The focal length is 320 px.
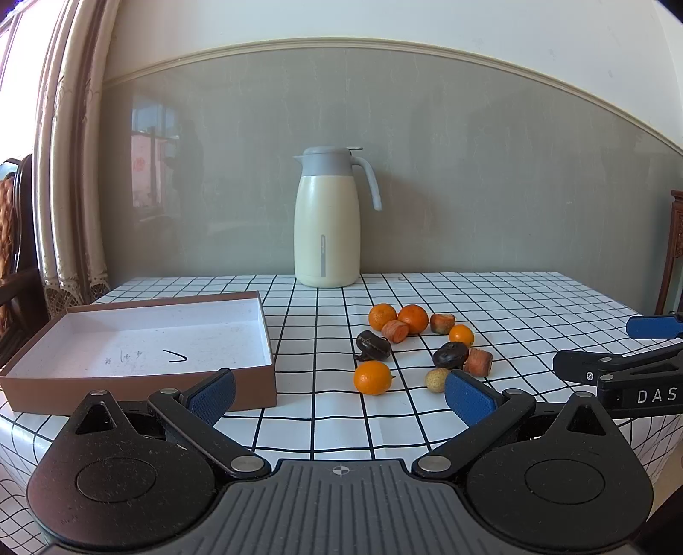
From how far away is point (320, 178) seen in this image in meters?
0.57

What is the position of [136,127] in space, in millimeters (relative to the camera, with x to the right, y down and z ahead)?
(-521, -426, 607)

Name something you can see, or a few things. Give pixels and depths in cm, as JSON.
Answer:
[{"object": "brown box", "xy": [141, 337], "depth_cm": 39.3}, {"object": "table", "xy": [512, 299], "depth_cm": 56.7}, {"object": "cream jug", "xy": [327, 231], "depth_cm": 58.5}, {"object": "fruits", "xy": [413, 320], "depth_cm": 42.2}]

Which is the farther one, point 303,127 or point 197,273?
point 197,273

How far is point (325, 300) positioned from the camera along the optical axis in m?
0.56

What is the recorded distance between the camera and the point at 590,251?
2.503 feet

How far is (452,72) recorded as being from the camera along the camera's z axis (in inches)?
24.01

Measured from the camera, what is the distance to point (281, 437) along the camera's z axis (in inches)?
9.73

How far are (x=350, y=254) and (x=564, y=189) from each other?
0.66 metres

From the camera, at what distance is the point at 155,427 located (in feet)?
0.27

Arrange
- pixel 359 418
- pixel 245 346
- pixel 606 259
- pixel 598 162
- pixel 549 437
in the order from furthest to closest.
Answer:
pixel 606 259 → pixel 598 162 → pixel 245 346 → pixel 359 418 → pixel 549 437

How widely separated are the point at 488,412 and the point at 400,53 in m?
0.80

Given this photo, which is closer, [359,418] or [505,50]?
[359,418]

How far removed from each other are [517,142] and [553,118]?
0.17 metres

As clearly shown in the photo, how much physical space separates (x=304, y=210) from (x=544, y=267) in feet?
2.21

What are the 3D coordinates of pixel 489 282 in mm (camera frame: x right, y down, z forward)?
(333, -28, 665)

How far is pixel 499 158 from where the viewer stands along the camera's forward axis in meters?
0.68

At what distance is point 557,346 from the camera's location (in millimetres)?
381
